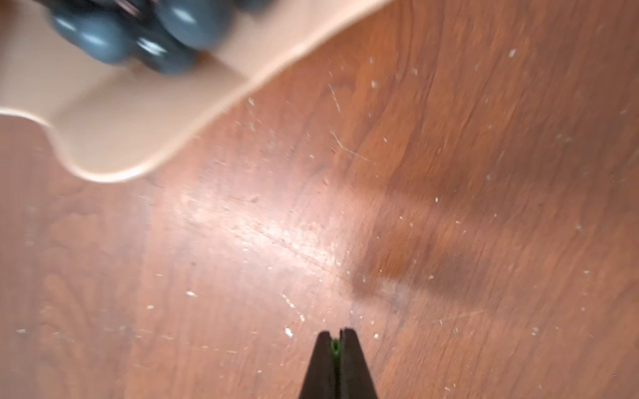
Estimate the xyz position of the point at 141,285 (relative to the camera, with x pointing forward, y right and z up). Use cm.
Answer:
(18.9, -10.0, -4.4)

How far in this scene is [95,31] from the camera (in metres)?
0.090

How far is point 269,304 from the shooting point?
175mm

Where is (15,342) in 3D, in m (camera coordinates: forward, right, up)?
(0.223, -0.194, -0.085)

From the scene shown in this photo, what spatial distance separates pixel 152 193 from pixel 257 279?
0.069 m

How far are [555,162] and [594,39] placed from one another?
47mm

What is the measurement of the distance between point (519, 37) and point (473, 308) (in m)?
0.116

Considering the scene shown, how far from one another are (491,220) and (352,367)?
96mm

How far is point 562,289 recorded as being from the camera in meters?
0.142

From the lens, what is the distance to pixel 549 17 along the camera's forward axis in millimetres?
111

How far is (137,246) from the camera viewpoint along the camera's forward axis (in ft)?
0.594

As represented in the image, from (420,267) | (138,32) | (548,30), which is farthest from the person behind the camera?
(420,267)

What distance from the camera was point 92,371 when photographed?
0.217 metres

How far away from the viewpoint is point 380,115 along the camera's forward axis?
134 mm

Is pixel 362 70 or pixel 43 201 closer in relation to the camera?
pixel 362 70

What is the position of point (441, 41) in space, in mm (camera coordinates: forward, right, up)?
(121, 50, 60)

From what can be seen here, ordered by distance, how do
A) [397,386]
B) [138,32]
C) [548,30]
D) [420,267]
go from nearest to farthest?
1. [138,32]
2. [548,30]
3. [420,267]
4. [397,386]

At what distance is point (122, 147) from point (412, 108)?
106 millimetres

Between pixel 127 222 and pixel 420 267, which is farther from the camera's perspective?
pixel 127 222

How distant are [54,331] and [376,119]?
0.757 feet

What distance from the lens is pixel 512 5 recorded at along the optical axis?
0.112 m

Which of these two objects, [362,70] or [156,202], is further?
[156,202]

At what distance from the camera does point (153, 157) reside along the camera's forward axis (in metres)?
0.085
